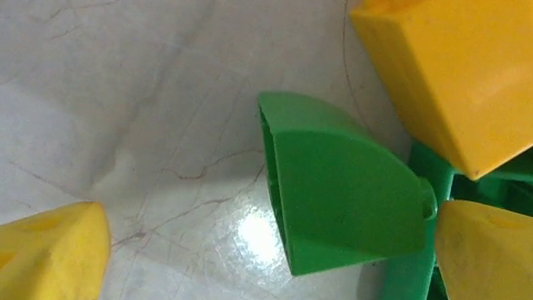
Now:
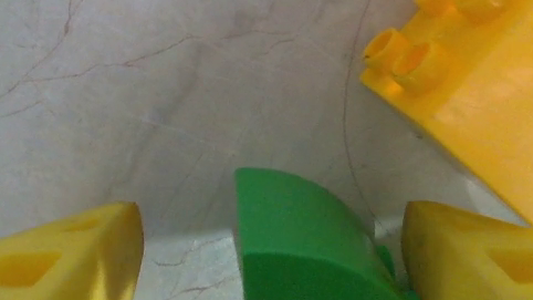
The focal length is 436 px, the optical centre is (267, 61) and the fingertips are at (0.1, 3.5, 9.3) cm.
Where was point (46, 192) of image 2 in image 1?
[83, 109]
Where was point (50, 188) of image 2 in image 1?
[85, 106]
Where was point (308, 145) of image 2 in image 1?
[312, 66]
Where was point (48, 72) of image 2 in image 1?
[86, 0]
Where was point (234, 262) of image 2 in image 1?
[248, 176]
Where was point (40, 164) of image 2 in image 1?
[77, 83]
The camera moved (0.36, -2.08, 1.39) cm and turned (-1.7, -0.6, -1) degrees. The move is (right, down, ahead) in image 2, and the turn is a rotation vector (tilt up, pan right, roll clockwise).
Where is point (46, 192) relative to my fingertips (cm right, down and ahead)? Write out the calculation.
In image 1: (83, 109)
Lens distortion: small
Without the rotation = (83, 109) rotated by (1.7, 0.6, 1) degrees = (88, 93)
Disparity in y = 93 - 192 = -99 px
Pixels from centre = 93 - 61 = 32 px
Depth = (focal length * move down - pixels from centre * move ahead) / disparity = (436 * (-2.08) - 32 * 1.39) / (-99) = (-906.88 - 44.48) / (-99) = -951.36 / (-99) = 9.6 cm
Right of the camera = (x - centre x) * depth / focal length = (46 - 267) * 9.6 / 436 = -4.9 cm
Down from the camera = (y - centre y) * depth / focal length = (192 - 61) * 9.6 / 436 = 2.9 cm
Offset = (right, down, depth) - fingertips = (-4.9, 2.9, 9.6) - (0.1, 3.5, 9.3) = (-5.0, -0.6, 0.3) cm
Between the fingers? no
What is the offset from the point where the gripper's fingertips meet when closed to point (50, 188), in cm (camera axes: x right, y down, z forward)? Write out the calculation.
In image 1: (85, 106)
Lens distortion: small
Without the rotation = (85, 106) rotated by (1.7, 0.6, 1) degrees = (90, 90)
Disparity in y = 90 - 188 = -98 px
Pixels from centre = 90 - 61 = 29 px
Depth = (focal length * move down - pixels from centre * move ahead) / disparity = (436 * (-2.08) - 29 * 1.39) / (-98) = (-906.88 - 40.31) / (-98) = -947.19 / (-98) = 9.7 cm
Right of the camera = (x - centre x) * depth / focal length = (50 - 267) * 9.7 / 436 = -4.8 cm
Down from the camera = (y - centre y) * depth / focal length = (188 - 61) * 9.7 / 436 = 2.8 cm
Offset = (right, down, depth) - fingertips = (-4.8, 2.8, 9.7) - (0.1, 3.5, 9.3) = (-4.9, -0.7, 0.4) cm
Between the fingers? maybe
